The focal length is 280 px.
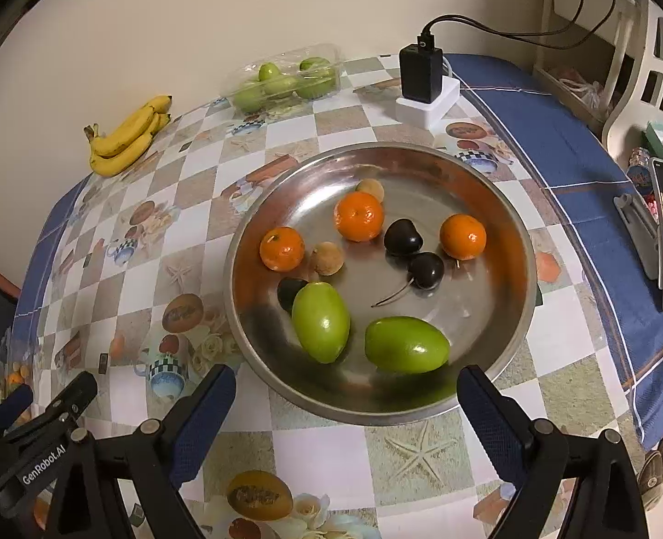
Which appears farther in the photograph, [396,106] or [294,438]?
[396,106]

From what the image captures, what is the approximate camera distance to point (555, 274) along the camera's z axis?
182 mm

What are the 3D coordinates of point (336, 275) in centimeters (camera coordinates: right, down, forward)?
(0.4, 0.5, 22.1)

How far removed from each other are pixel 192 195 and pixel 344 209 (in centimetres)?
21.4

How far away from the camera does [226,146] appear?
1.134 ft

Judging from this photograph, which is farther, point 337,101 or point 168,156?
point 168,156

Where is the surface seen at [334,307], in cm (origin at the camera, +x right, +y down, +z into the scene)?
(0.2, 2.3, 17.4)

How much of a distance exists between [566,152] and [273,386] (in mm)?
411

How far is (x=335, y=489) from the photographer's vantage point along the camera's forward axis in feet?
0.468

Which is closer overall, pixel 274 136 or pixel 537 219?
pixel 537 219

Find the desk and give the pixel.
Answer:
(327, 451)

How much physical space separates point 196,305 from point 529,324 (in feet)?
0.870

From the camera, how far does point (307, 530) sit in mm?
125

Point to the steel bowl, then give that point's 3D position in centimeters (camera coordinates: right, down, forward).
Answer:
[507,221], at (13.4, -3.9, 18.5)

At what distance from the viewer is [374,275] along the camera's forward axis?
215mm

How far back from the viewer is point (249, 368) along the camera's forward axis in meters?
0.199

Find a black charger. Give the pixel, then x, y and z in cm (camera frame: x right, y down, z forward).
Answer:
(420, 75), at (9.2, -21.1, 24.0)

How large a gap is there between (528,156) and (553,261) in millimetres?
143

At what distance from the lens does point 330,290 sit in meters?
0.181

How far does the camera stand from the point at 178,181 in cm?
33.5
